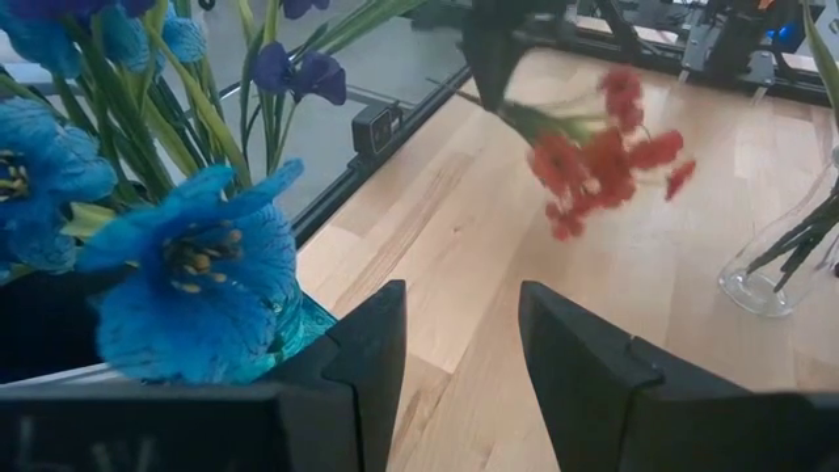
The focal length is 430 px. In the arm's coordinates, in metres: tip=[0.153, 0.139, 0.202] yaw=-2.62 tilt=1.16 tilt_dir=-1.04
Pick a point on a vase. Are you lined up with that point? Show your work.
Vase: at (767, 287)
Where the gripper would land if it went straight down: below the picture
Offset right in the picture: about 0.293 m
Offset up in the picture: about 0.168 m
Picture right, in the arm's axes = (cos(yaw), sin(yaw)) = (cos(-2.62), sin(-2.62)) = (-0.867, -0.498)
Picture up, in the arm's axes = (-sin(yaw), cos(yaw)) = (0.498, -0.867)
Move = offset right * picture right + offset up * picture up = 0.293 * (-0.867, -0.498) + 0.168 * (0.498, -0.867) = (-0.170, -0.292) m
Target = tip + move = (0.153, 0.139) + (-0.170, -0.292) = (-0.017, -0.153) m
Length of the move = sqrt((-0.170)^2 + (-0.292)^2) = 0.338 m
Lined up (within 0.02 m)? 0.338 >= 0.02, so no
